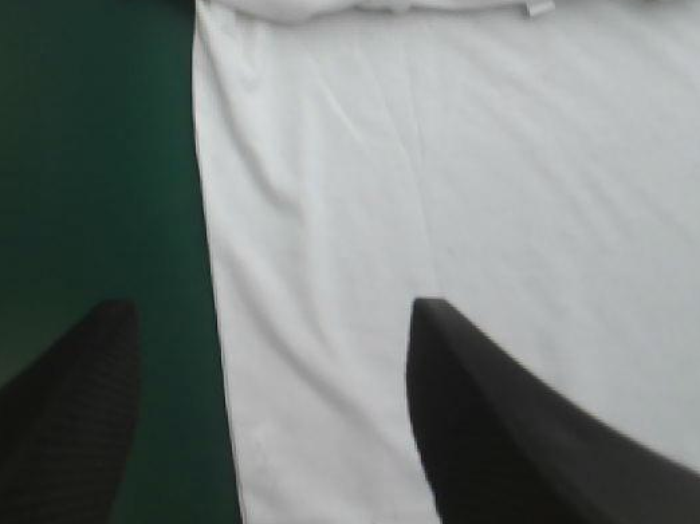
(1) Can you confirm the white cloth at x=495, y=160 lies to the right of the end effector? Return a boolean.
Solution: True
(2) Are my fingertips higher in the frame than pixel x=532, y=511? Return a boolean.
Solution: True
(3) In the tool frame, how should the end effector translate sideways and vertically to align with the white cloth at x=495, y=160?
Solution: Right by 13.0 cm / down by 5.8 cm
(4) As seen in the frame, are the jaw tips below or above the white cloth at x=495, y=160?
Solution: Below
